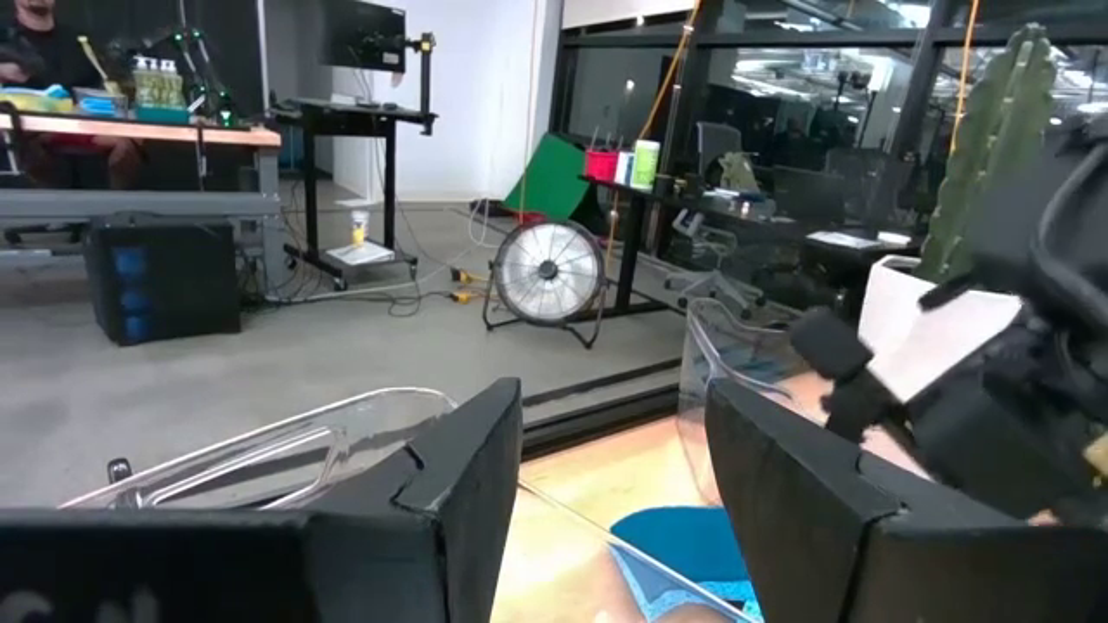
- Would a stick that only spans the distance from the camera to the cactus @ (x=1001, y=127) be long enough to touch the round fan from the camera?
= no
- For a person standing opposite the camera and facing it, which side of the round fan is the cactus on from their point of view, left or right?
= left
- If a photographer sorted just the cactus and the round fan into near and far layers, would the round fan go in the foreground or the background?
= the background
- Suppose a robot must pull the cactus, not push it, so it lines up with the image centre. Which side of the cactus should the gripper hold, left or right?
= left
